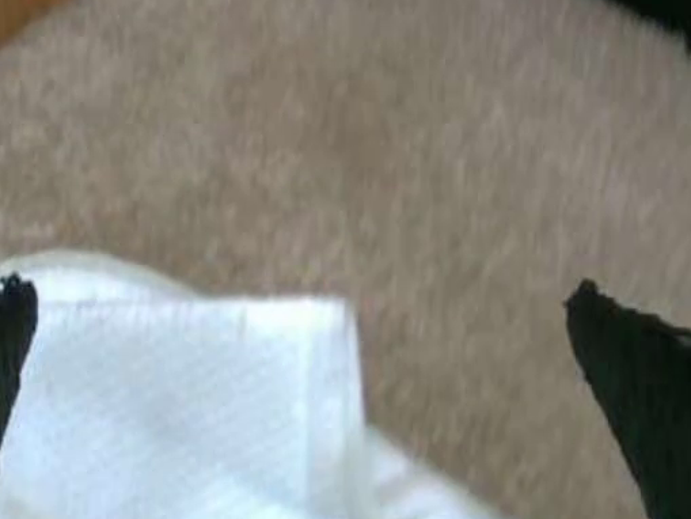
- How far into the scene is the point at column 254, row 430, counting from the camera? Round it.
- 19 centimeters
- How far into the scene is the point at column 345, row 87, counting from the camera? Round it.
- 37 centimeters
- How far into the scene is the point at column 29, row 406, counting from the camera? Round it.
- 18 centimeters
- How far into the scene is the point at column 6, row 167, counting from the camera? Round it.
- 27 centimeters
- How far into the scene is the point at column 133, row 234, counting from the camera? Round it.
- 27 centimeters
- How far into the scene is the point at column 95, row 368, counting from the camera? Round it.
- 18 centimeters
